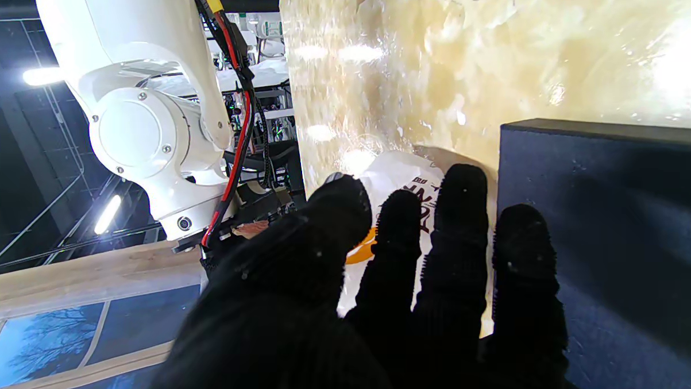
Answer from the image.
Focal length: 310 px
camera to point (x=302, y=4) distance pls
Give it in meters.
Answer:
0.563 m
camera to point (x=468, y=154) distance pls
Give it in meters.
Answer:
0.240 m
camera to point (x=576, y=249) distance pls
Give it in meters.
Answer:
0.146 m
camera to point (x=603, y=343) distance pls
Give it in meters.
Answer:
0.142 m
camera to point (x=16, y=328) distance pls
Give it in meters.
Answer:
0.749 m
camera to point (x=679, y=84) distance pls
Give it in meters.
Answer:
0.120 m
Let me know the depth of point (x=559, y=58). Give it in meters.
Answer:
0.162 m
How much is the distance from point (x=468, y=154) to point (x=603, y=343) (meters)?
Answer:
0.142 m
